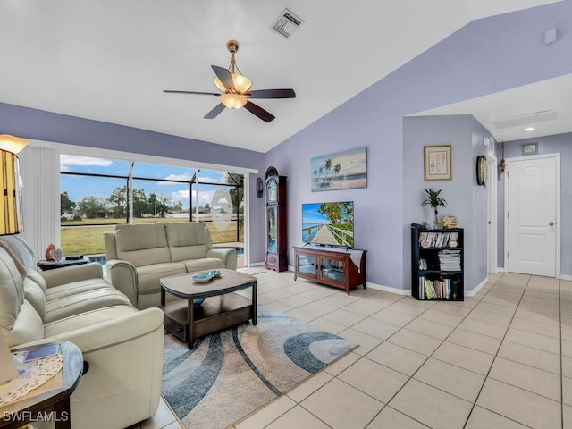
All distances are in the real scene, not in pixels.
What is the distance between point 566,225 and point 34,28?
736 cm

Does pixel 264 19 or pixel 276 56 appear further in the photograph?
pixel 276 56

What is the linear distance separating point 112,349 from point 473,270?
13.9ft

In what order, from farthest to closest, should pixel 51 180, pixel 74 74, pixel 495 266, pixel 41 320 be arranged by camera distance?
pixel 495 266 → pixel 51 180 → pixel 74 74 → pixel 41 320

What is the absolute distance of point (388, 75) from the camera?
3.84m

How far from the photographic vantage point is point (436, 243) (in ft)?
11.7

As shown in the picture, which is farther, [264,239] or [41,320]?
[264,239]

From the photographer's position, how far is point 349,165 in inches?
171

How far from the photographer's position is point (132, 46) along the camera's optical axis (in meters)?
2.70

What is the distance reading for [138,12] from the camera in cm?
234

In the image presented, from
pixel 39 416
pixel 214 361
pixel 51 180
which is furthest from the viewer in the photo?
pixel 51 180

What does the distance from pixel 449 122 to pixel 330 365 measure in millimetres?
3480

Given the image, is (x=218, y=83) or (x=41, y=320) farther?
(x=218, y=83)

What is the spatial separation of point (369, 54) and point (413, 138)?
126 cm

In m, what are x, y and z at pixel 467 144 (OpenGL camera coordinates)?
(2.46, 0.95, -3.62)

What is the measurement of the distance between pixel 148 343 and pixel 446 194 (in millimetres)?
3860

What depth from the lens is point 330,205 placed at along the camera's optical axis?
4.31 m

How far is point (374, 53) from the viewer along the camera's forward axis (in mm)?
3330

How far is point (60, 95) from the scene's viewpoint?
3311mm

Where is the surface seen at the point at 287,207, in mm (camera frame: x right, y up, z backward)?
(28, 139, -5527)

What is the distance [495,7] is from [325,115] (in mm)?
2472

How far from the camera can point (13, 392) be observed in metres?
0.87

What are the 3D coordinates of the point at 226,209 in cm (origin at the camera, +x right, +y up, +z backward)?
(-127, 11, -572)
